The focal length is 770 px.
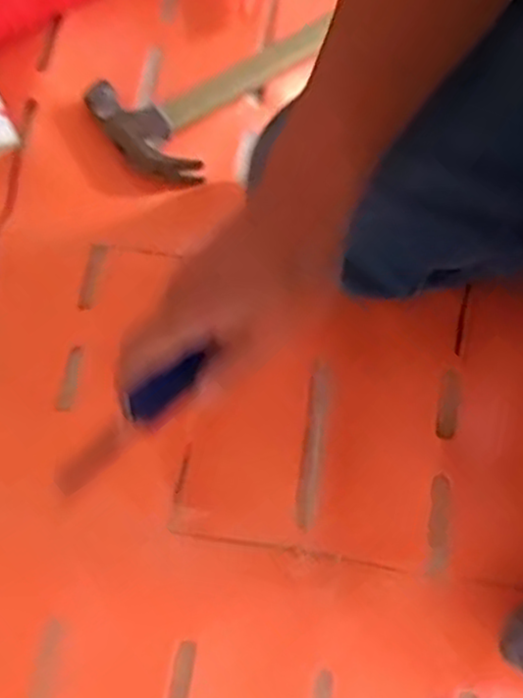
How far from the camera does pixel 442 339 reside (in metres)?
0.63

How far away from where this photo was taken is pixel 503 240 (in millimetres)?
495

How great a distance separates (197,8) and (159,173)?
0.18 m

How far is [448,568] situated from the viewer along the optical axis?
1.855 ft

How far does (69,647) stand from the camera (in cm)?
54.6

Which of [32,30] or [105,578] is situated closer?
[105,578]

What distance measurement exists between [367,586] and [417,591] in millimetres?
36

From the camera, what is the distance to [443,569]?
1.856 ft

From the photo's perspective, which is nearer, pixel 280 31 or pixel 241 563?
pixel 241 563

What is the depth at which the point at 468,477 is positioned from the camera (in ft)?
1.92

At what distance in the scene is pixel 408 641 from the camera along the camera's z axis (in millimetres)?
546

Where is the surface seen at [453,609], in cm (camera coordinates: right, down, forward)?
(13.9, 18.9, 55.4)

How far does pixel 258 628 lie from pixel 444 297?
11.61 inches

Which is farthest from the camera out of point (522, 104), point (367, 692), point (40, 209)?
point (40, 209)

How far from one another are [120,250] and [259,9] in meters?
0.28

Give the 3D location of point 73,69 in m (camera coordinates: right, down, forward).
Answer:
(-0.182, -0.269, 0.745)

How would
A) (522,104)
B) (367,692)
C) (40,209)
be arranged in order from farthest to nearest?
(40,209) > (367,692) > (522,104)

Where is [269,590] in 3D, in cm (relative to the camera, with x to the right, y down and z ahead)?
(0.6, 17.9, 56.0)

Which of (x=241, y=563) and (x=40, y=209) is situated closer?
(x=241, y=563)

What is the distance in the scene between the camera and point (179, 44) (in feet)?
2.43

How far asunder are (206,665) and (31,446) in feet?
0.70

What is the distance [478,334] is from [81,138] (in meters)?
0.42

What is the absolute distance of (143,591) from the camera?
1.813 ft
